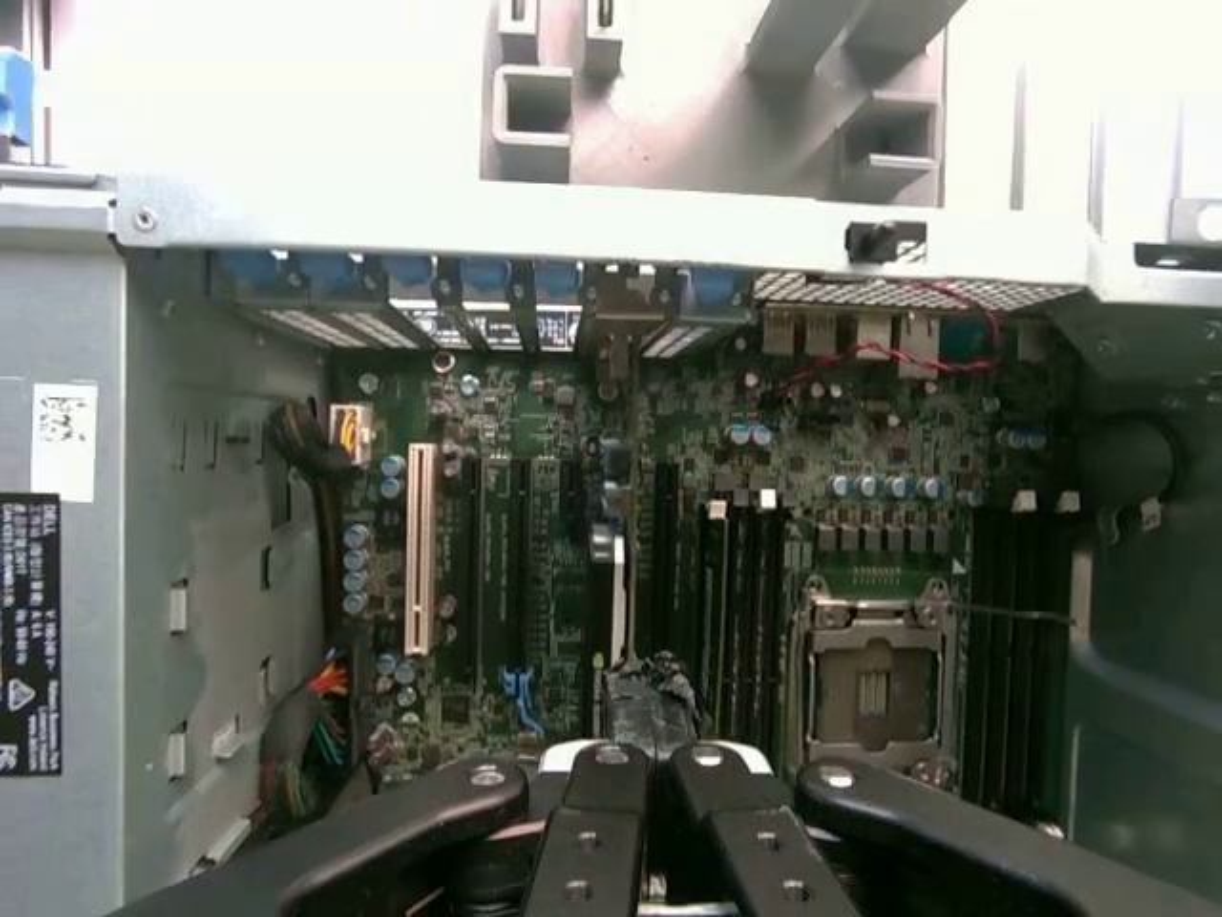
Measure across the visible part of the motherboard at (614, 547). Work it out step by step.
Physical size ≈ 27.2 cm
Edges: (345, 549), (971, 546)
Size in pixels = √((971 - 345)² + (549 - 546)²) = 626 px
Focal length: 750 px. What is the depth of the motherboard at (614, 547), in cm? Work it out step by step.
Depth = focal length × physical size / size in pixels = 750 × 27.2 / 626 = 32.6 cm
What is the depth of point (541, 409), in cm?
32.0
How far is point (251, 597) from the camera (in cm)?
24.5
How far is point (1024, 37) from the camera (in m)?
0.351
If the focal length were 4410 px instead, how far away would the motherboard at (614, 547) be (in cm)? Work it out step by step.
Depth = focal length × physical size / size in pixels = 4410 × 27.2 / 626 = 191.6 cm
